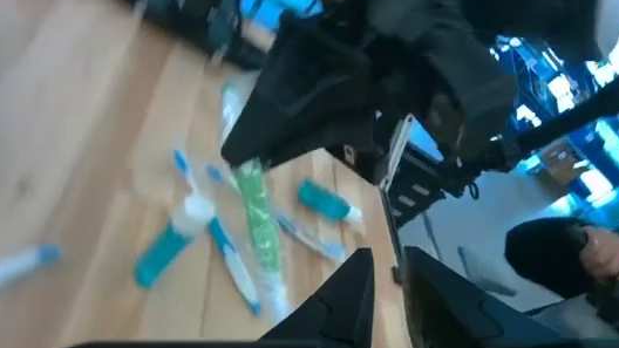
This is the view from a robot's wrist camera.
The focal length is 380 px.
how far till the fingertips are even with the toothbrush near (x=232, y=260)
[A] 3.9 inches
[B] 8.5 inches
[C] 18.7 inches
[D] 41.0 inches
B
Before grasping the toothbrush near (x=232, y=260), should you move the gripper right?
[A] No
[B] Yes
A
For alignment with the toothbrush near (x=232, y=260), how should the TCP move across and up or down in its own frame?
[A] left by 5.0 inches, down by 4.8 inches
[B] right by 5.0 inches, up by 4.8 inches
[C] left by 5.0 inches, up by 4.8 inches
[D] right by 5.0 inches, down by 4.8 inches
A
